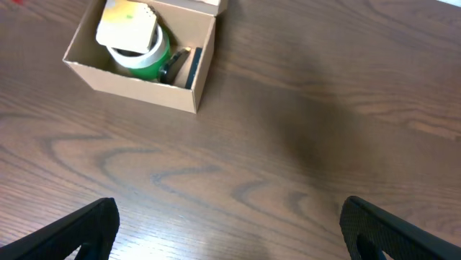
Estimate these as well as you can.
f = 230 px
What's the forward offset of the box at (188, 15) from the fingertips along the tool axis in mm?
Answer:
347 millimeters
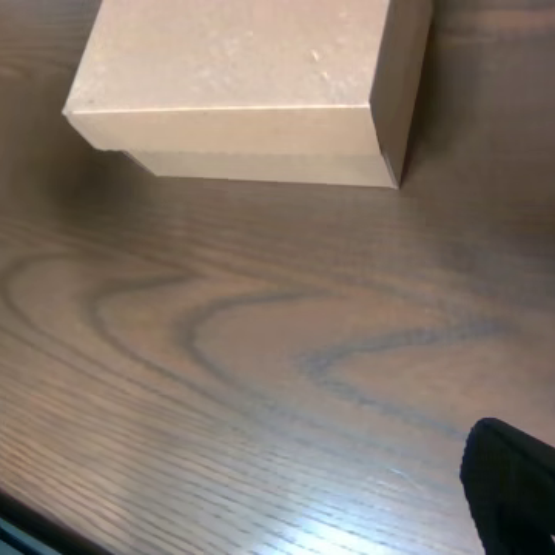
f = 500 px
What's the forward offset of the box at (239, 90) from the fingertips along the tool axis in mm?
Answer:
204 millimeters
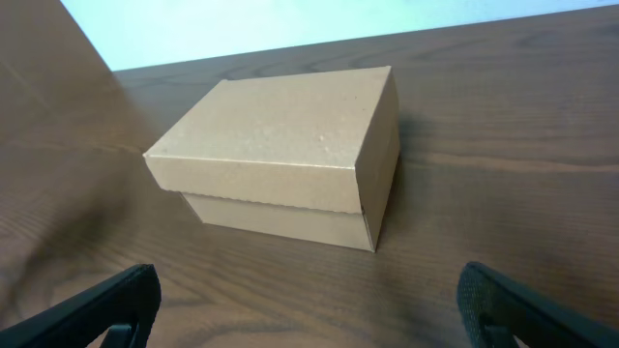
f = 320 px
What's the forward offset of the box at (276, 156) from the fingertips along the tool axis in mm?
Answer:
136 millimeters
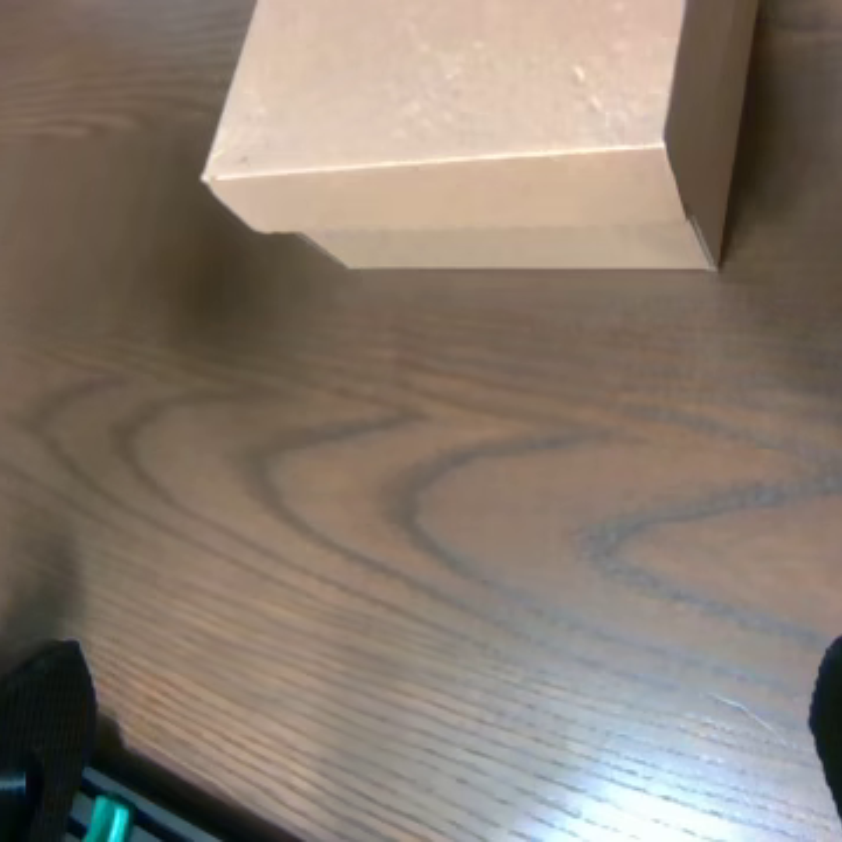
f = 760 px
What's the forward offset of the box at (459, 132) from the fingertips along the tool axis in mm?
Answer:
205 millimeters
